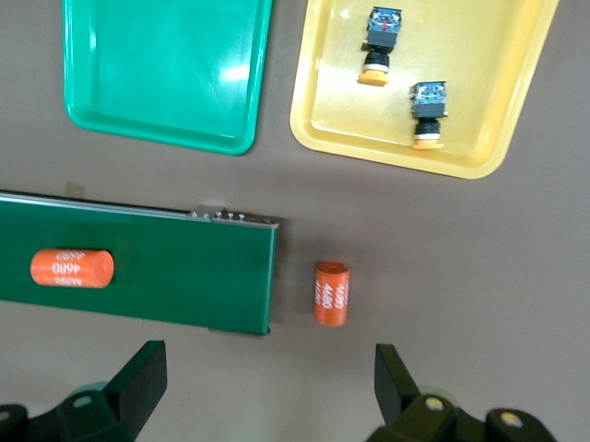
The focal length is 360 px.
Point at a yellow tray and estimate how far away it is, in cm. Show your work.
Pixel: (476, 45)
Edge pixels: (299, 55), (526, 91)
Span in pixels = sqrt((526 - 299)^2 + (91 - 55)^2) = 230 px
Real span ≈ 26.8 cm
Distance from the camera = focal length * real span / span in pixels = 360 * 26.8 / 230 = 41.9 cm
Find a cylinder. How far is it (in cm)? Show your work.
Pixel: (64, 267)
Edge pixels: (71, 287), (72, 250)
Span in pixels = sqrt((72 - 71)^2 + (287 - 250)^2) = 37 px
Real span ≈ 4.6 cm
Distance from the camera = focal length * real span / span in pixels = 360 * 4.6 / 37 = 44.8 cm
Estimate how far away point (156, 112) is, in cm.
47.5
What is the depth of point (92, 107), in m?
0.479
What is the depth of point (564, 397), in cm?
54.1
